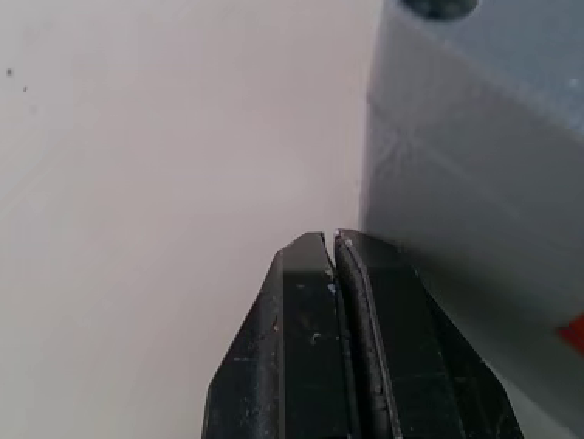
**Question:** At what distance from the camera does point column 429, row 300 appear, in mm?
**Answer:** 75 mm

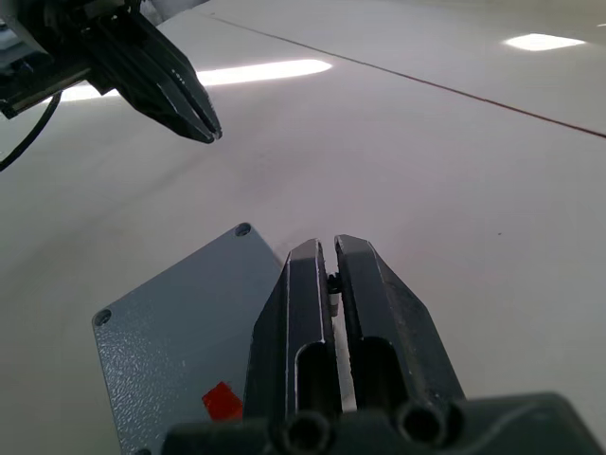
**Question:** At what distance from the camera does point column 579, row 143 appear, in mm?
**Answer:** 217 mm

